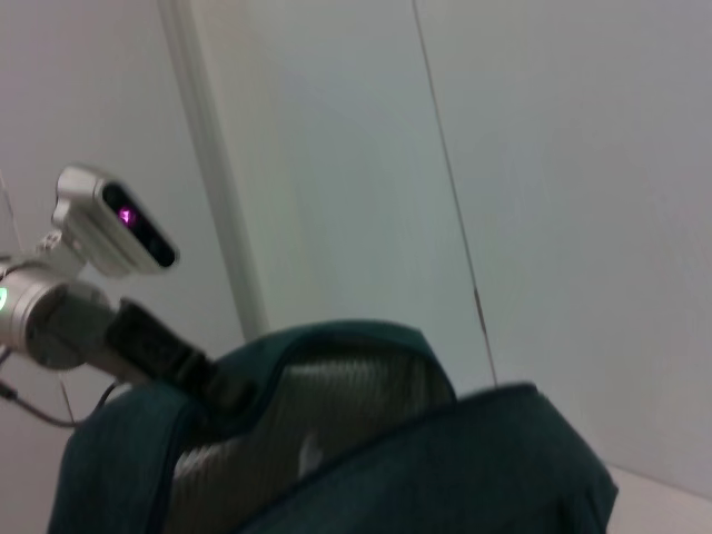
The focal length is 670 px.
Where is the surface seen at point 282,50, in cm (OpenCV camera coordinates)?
(-11.0, -29.7, 91.5)

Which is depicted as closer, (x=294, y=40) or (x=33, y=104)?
(x=294, y=40)

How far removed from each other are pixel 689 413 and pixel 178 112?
1154 mm

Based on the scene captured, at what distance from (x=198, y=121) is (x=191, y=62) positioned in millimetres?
117

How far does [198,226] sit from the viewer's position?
141.1 centimetres

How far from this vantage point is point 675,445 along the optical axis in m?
0.513

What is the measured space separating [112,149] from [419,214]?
878 millimetres

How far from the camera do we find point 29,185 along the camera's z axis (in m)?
1.346

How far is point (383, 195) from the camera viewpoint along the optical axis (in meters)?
0.770

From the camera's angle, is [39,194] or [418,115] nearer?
[418,115]

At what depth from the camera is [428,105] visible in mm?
649

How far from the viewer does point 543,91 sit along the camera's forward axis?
519mm

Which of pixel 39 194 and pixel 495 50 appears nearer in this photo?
pixel 495 50

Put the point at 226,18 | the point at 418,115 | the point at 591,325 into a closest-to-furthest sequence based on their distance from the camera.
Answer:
1. the point at 591,325
2. the point at 418,115
3. the point at 226,18

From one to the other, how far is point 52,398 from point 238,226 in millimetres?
535

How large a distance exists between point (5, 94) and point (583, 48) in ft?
3.975

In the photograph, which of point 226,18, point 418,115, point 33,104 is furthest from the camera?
point 33,104

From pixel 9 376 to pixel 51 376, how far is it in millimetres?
80

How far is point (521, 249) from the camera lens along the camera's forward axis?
59.1 cm

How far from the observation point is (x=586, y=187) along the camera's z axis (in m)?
0.509

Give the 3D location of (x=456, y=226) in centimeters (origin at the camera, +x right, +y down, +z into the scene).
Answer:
(9.2, -4.3, 66.2)

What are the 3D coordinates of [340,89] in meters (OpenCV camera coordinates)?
(-0.026, -0.212, 0.793)

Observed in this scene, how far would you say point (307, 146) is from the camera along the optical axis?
924 millimetres
